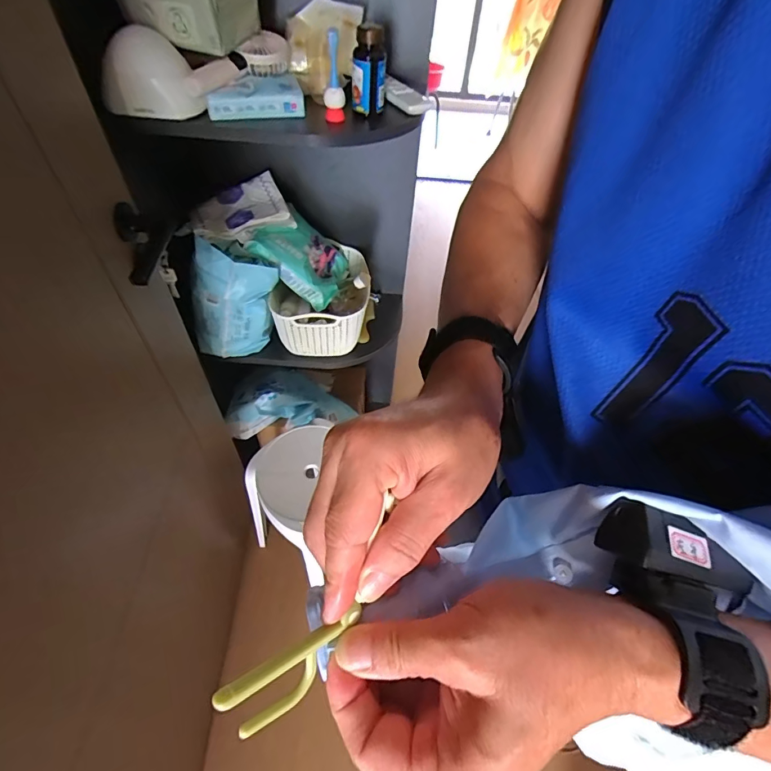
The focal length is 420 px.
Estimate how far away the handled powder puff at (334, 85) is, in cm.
62.4
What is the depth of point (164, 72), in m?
0.561
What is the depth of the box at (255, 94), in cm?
64.8
